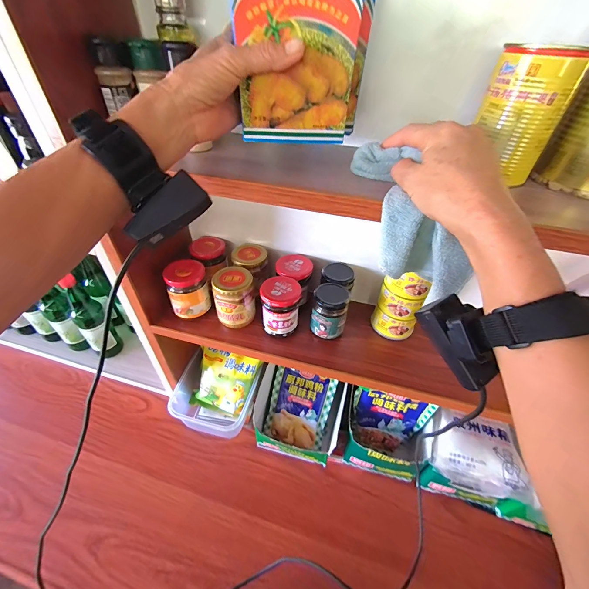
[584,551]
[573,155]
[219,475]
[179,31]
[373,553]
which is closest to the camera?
[584,551]

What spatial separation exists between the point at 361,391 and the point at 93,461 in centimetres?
55.6

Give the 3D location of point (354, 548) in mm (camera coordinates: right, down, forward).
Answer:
(105, 442, 499)

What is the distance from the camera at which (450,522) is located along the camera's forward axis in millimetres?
534

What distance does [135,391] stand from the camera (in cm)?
72.3

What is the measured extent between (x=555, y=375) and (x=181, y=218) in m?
0.280

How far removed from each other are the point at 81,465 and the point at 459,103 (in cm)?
85.3

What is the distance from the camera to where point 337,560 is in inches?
19.22

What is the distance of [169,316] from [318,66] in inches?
16.69

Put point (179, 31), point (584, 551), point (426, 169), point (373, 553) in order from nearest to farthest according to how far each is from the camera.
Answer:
point (584, 551)
point (426, 169)
point (179, 31)
point (373, 553)

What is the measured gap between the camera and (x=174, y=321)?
20.07 inches

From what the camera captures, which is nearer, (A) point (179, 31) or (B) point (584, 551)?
(B) point (584, 551)

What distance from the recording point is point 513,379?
0.607 feet

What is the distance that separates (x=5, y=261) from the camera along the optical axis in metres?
0.176

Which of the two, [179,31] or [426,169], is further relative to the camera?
[179,31]

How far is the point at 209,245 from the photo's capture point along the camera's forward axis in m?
0.533

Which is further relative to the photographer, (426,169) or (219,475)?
(219,475)

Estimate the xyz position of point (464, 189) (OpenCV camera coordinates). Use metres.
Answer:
(0.119, -0.074, 0.201)

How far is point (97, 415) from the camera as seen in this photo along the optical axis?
0.653 metres

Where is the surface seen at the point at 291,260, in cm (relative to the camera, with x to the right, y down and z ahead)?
(-0.5, -6.1, 51.2)

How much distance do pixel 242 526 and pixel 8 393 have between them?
683 mm

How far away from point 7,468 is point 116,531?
0.875 feet

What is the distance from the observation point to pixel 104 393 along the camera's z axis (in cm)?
70.0
